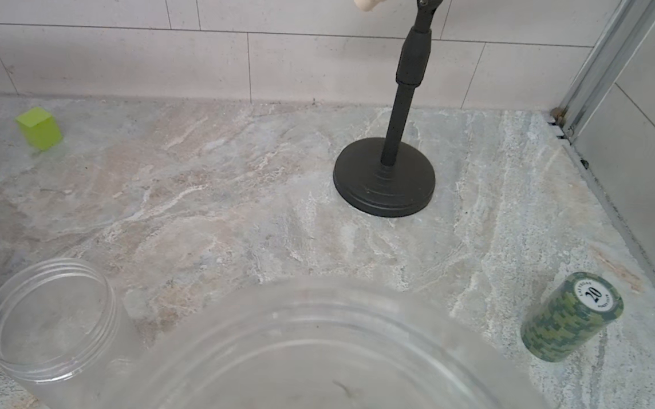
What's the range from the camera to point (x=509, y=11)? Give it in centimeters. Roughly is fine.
52 centimeters
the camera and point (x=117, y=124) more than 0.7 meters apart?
no
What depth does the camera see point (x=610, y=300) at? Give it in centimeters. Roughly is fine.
29 centimeters
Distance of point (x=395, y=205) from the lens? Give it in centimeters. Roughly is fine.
42 centimeters
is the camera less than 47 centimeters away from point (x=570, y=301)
yes
